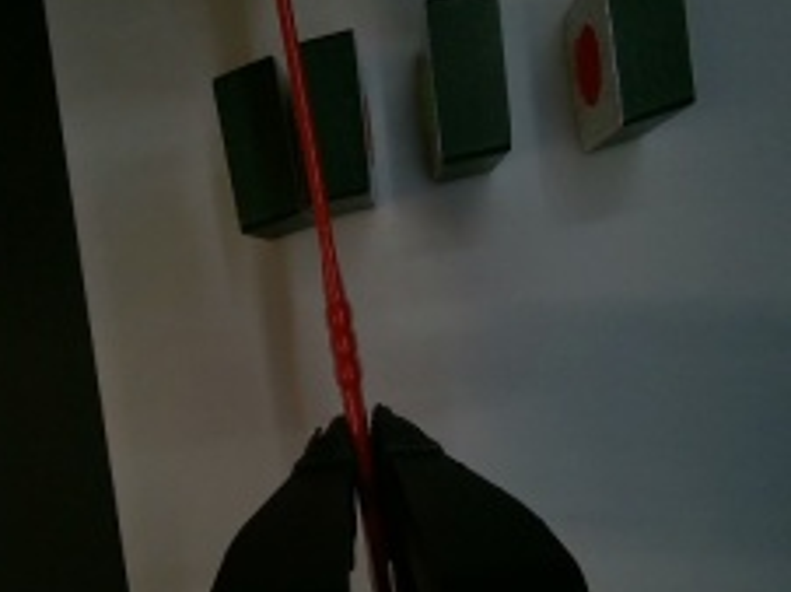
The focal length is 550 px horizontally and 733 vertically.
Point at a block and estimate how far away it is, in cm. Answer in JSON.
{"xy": [628, 26], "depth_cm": 14.6}
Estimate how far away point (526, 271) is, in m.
0.184
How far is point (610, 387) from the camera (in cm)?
18.6
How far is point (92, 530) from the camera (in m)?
0.208
